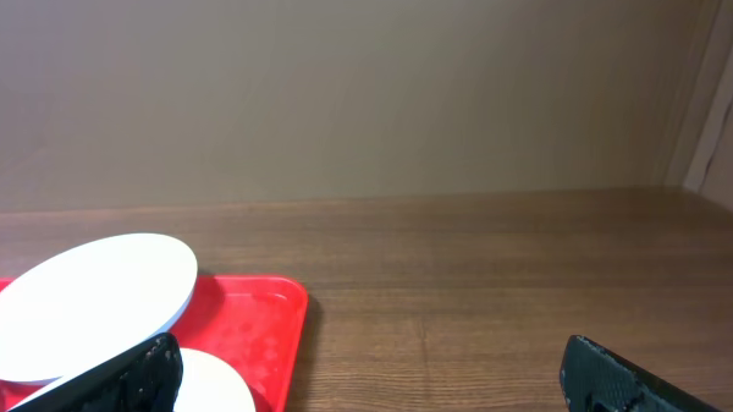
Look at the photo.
From where the camera stands, is the point at (635, 289) or the point at (229, 49) closer? Reply in plain English.
The point at (635, 289) is nearer the lens.
Say whether the point at (384, 378) sits closer to the lens than the point at (682, 236) does. (yes/no)
Yes
How far away from the viewer does the point at (219, 15) sit? Reply in plain English.
I'd say 51.4 centimetres.
Distance of the point at (384, 378) relative to the point at (635, 289)? Reply in plain English.
The distance is about 28.0 centimetres.
I'd like to know the distance between the point at (229, 49) and the point at (682, 236). Reply in plain English.
Looks like 63.5 centimetres.
From this vantage point, how far off is the point at (514, 152)? Reply in plain English.
60.8 centimetres, roughly.
Find the distance between the point at (121, 284) and the camera. Reply in plain English.
It's roughly 41.2 centimetres from the lens.
